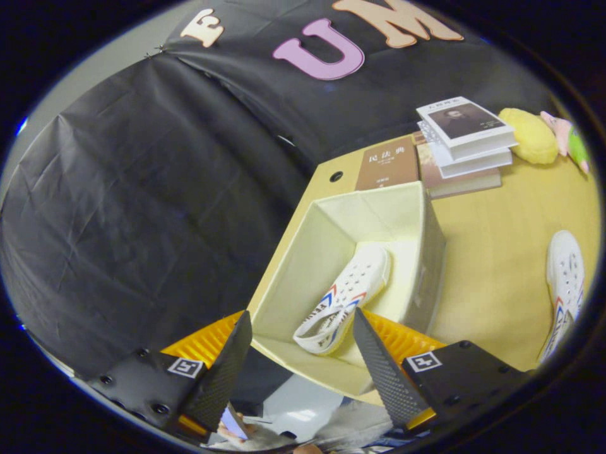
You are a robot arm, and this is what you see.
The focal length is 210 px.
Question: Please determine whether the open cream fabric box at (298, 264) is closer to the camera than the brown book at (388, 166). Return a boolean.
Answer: True

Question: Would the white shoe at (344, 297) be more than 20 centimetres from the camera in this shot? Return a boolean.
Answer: True

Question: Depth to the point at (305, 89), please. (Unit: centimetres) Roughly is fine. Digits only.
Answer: 73

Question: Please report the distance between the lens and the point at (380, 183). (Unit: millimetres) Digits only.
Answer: 484

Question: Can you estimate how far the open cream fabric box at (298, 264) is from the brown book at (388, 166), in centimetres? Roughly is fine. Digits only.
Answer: 39

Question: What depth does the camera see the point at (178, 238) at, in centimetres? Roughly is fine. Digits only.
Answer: 67

